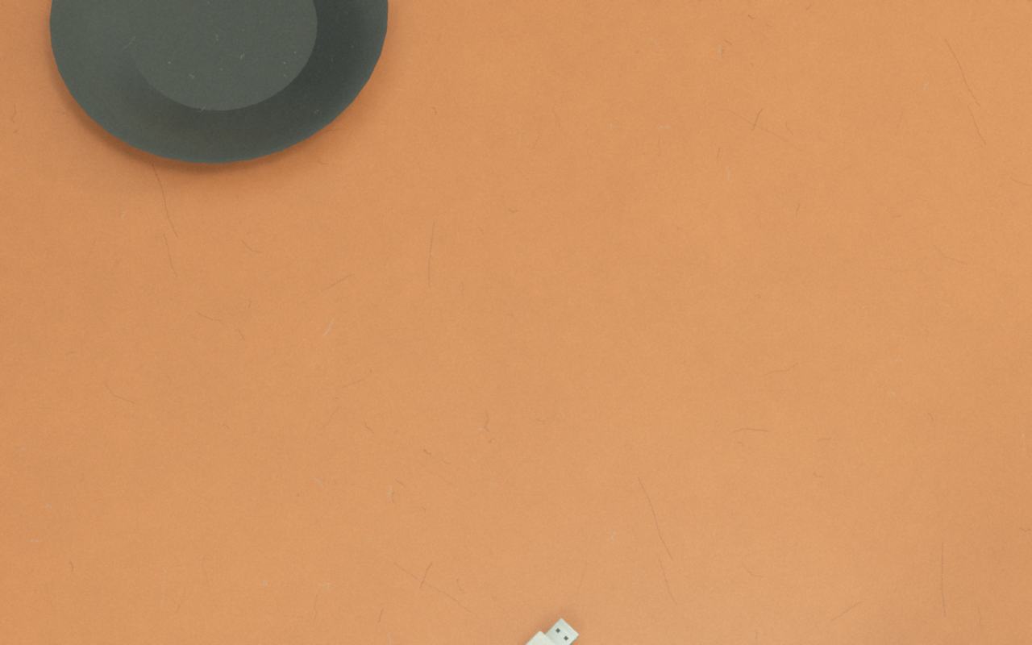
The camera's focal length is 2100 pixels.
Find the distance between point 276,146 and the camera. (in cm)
108.7 centimeters
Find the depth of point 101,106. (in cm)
109.6 centimeters
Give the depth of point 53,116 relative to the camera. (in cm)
111.2 centimeters
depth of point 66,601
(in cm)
101.0 centimeters
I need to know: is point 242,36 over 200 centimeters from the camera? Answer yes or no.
no
